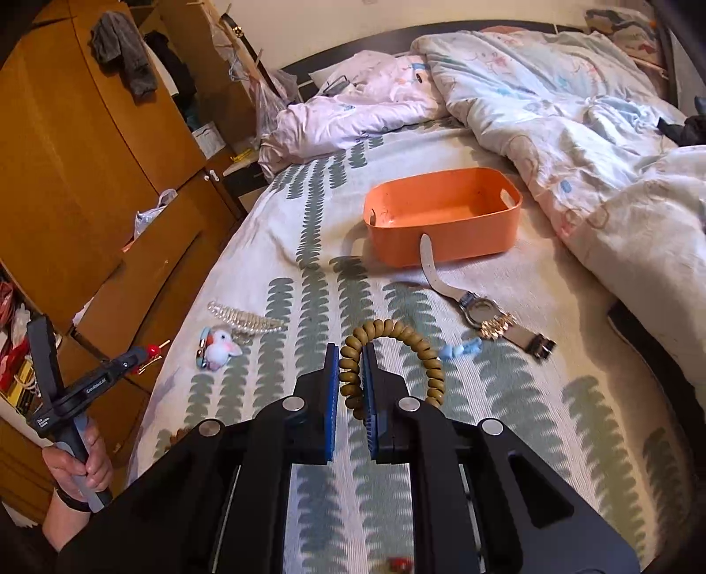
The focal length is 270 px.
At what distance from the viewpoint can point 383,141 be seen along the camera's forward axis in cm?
72.2

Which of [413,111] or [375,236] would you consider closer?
[375,236]

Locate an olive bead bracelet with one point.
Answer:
(388, 353)

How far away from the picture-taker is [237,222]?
1679 millimetres

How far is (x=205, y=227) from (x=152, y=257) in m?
0.388

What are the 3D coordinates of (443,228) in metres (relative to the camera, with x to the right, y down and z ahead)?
(0.101, -0.058, 0.276)

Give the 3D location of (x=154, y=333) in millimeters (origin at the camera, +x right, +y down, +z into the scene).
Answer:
(-762, 196, 863)

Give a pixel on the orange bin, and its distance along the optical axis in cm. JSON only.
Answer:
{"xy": [441, 247], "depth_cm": 29.7}

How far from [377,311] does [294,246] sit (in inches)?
9.53

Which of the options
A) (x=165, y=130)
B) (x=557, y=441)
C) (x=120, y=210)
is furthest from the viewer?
(x=165, y=130)

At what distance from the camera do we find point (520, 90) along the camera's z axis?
60.1cm

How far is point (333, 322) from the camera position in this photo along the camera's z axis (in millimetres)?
335

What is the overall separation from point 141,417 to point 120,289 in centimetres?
51.9

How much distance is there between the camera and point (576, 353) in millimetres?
185

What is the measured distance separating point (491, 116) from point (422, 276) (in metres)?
0.473

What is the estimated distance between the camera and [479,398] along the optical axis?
19.5cm

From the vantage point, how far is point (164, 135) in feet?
3.429

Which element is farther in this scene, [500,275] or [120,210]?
[120,210]

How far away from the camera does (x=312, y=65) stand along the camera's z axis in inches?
45.68
